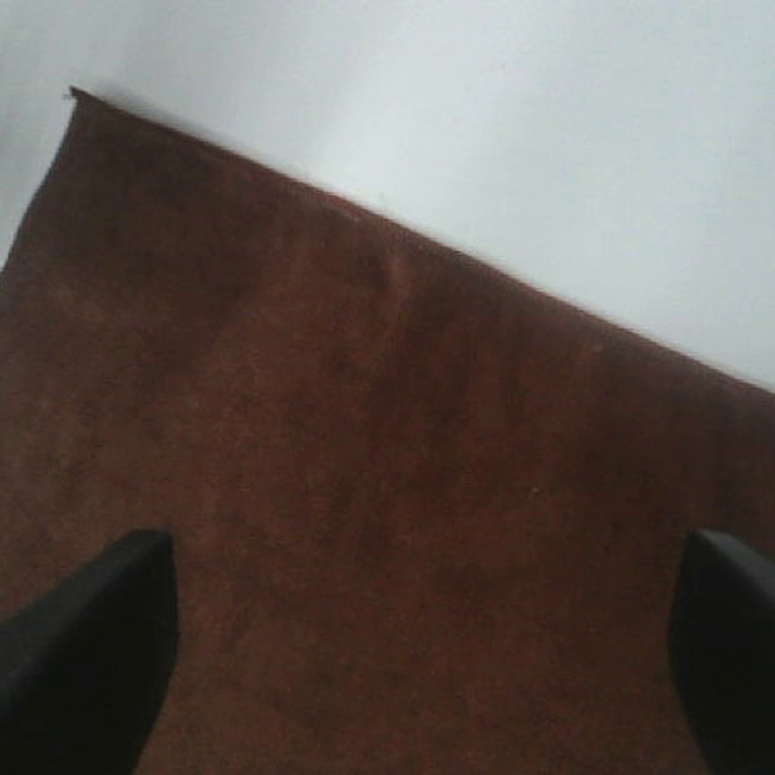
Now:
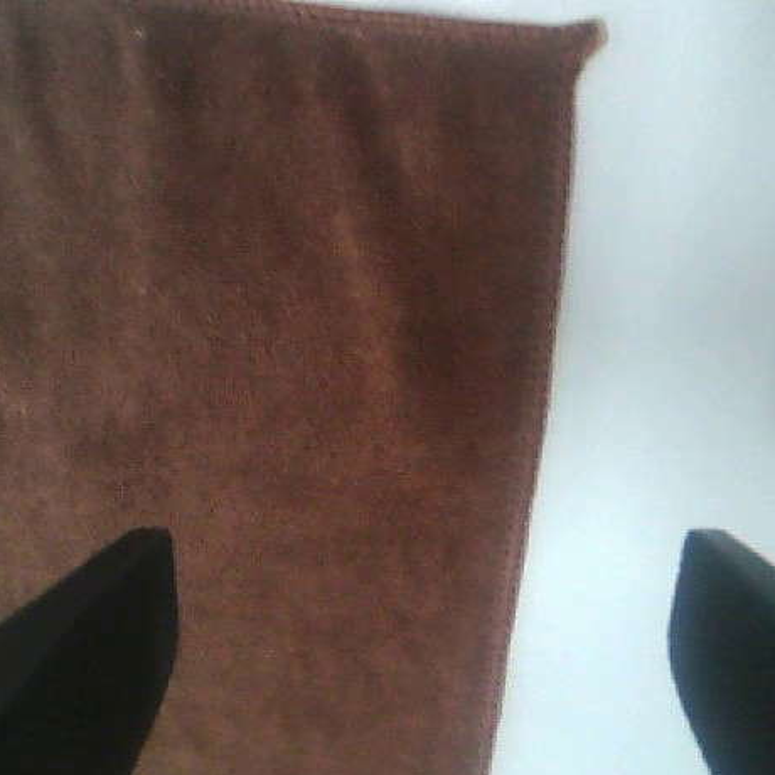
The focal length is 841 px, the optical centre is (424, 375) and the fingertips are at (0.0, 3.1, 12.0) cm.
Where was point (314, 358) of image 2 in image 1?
[637, 568]
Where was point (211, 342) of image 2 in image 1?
[567, 536]
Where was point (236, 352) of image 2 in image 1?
[583, 548]
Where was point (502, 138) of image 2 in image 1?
out of view
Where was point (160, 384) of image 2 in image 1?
[520, 553]
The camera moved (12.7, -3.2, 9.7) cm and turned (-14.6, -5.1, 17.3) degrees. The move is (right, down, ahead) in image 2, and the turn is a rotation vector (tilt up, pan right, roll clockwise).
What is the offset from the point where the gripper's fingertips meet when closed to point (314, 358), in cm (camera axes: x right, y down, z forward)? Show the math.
In image 1: (637, 568)
Lens distortion: small
With the camera's turn undone = (637, 568) rotated by (14.6, 5.1, -17.3) degrees = (731, 272)
Parallax in x = 731 − 314 = 417 px
Pixels from centre = 731 − 424 = 307 px
Depth = (focal length × move right − pixels from centre × move ahead) ÷ parallax = (841 × 12.7 − 307 × 9.7) ÷ 417 = (10680.7 − 2977.9) ÷ 417 = 7702.8 ÷ 417 = 18.5 cm
Right of the camera = (x − centre x) × depth ÷ focal length = (314 − 424) × 18.5 ÷ 841 = -2.4 cm
Down from the camera = (y − centre y) × depth ÷ focal length = (358 − 375) × 18.5 ÷ 841 = -0.4 cm
Offset = (right, down, depth) − fingertips = (-2.4, -0.4, 18.5) − (0.0, 3.1, 12.0) = (-2.4, -3.5, 6.5) cm
Between the fingers? no
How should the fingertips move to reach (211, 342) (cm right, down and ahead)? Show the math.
In image 1: (567, 536)
Lens distortion: small
With the camera's turn undone = (567, 536) rotated by (14.6, 5.1, -17.3) degrees = (653, 262)
Parallax in x = 653 − 211 = 442 px
Pixels from centre = 653 − 424 = 229 px
Depth = (focal length × move right − pixels from centre × move ahead) ÷ parallax = (841 × 12.7 − 229 × 9.7) ÷ 442 = (10680.7 − 2221.3) ÷ 442 = 8459.4 ÷ 442 = 19.1 cm
Right of the camera = (x − centre x) × depth ÷ focal length = (211 − 424) × 19.1 ÷ 841 = -4.8 cm
Down from the camera = (y − centre y) × depth ÷ focal length = (342 − 375) × 19.1 ÷ 841 = -0.7 cm
Offset = (right, down, depth) − fingertips = (-4.8, -0.7, 19.1) − (0.0, 3.1, 12.0) = (-4.8, -3.8, 7.1) cm
Between the fingers? no
